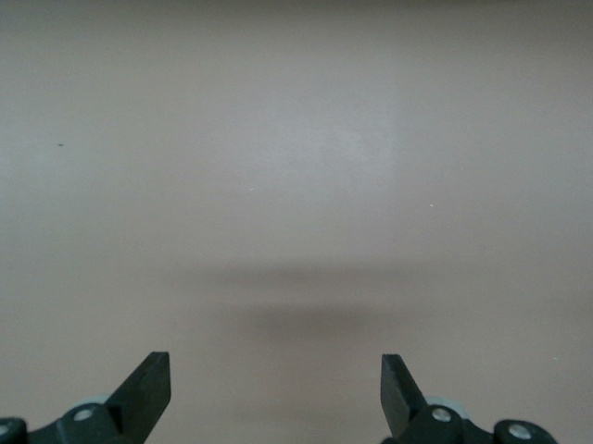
Determine whether the point at [420, 51] is positioned at a distance of less than 30 cm from the camera. Answer yes or no.
No.

Is the point at [200, 117] more distant from the camera than 100 cm? Answer yes or no.
No.

What's the camera's distance to the point at [535, 168]? No need to be exact.
~52 cm.

Determine whether the point at [57, 328] is positioned at a distance of less than 30 cm from the camera. Answer yes or no.
No.

